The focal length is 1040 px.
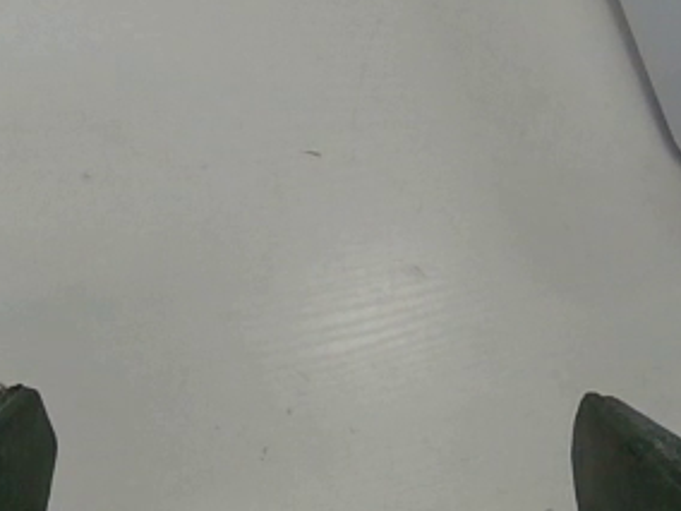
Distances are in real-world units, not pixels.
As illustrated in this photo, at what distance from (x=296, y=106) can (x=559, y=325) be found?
144mm

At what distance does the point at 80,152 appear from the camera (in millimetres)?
361

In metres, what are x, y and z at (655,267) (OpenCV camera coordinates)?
(0.145, 0.006, 0.478)

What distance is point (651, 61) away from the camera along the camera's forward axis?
501 mm

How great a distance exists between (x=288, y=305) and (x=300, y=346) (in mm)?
16

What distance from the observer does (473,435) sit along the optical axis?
40.3 centimetres

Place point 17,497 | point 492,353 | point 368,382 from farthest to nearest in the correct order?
point 492,353 > point 368,382 > point 17,497

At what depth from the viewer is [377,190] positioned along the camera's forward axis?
416 mm

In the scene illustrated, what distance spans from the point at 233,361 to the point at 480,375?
0.346 ft

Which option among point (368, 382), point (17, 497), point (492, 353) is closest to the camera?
point (17, 497)

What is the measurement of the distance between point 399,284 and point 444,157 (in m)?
0.064

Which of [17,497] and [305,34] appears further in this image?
[305,34]

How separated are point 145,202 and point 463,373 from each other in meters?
0.141

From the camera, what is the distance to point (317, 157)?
0.406 meters

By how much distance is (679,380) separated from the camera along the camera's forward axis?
46.5 cm

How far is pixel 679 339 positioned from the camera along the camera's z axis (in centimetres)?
47.2

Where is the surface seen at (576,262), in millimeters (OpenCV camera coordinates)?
(103, 3, 455)

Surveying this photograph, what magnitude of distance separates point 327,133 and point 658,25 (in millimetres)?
183

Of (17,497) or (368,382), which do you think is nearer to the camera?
(17,497)

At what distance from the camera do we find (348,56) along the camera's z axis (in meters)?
0.429

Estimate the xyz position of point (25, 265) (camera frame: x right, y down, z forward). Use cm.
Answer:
(-10.3, 0.3, 34.0)

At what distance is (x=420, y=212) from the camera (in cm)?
42.3
